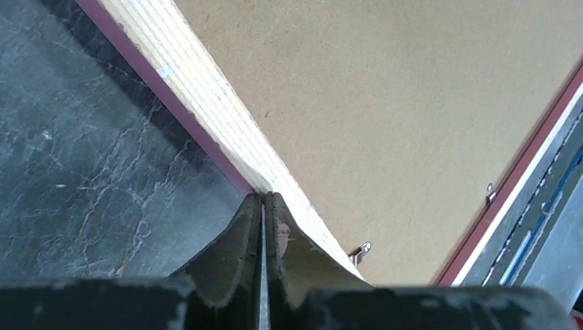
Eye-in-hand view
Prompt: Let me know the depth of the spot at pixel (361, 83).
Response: About 18.5 centimetres

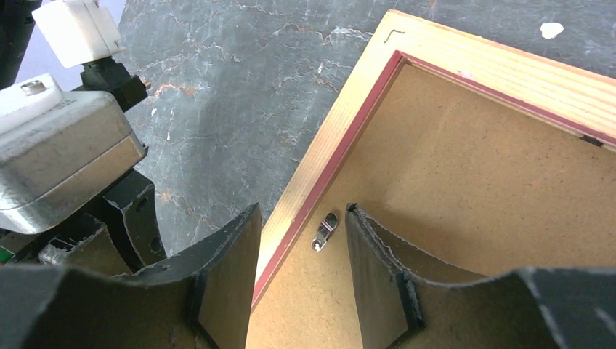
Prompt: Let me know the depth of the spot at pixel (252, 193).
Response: About 21.6 centimetres

